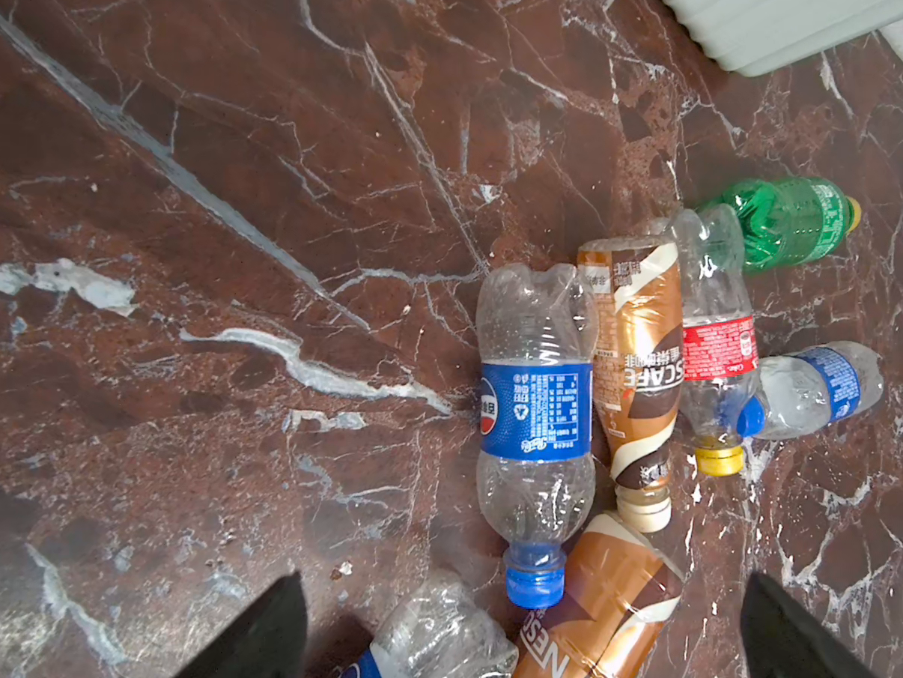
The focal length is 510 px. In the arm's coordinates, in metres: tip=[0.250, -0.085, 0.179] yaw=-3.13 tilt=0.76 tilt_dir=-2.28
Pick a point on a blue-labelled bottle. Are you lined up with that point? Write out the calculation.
Blue-labelled bottle: pixel (533, 309)
Where the gripper would land, going straight down: (325, 459)
Error right in the picture ≈ 0.080 m
Error up in the picture ≈ 0.065 m
Picture right, in the arm's axes = (cos(yaw), sin(yaw)) = (cos(-3.13), sin(-3.13)) = (-1.000, -0.012)
Picture up, in the arm's axes = (-sin(yaw), cos(yaw)) = (0.012, -1.000)
Move = error right × picture right + error up × picture up = 0.080 × (-1.000, -0.012) + 0.065 × (0.012, -1.000) = (-0.079, -0.066) m
Goal = tip + move = (0.250, -0.085) + (-0.079, -0.066) = (0.171, -0.151) m
Length of the move = √((-0.079)² + (-0.066)²) = 0.103 m
Lined up (within 0.02 m)? 0.103 ≥ 0.02, so no
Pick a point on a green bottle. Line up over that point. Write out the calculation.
Green bottle: pixel (797, 215)
Where the gripper would land, going straight down: (325, 459)
Error right in the picture ≈ 0.288 m
Error up in the picture ≈ 0.135 m
Picture right, in the arm's axes = (cos(yaw), sin(yaw)) = (cos(-3.13), sin(-3.13)) = (-1.000, -0.012)
Picture up, in the arm's axes = (-sin(yaw), cos(yaw)) = (0.012, -1.000)
Move = error right × picture right + error up × picture up = 0.288 × (-1.000, -0.012) + 0.135 × (0.012, -1.000) = (-0.286, -0.138) m
Goal = tip + move = (0.250, -0.085) + (-0.286, -0.138) = (-0.036, -0.223) m
Length of the move = √((-0.286)² + (-0.138)²) = 0.318 m
Already lined up (within 0.02 m)? 0.318 ≥ 0.02, so no
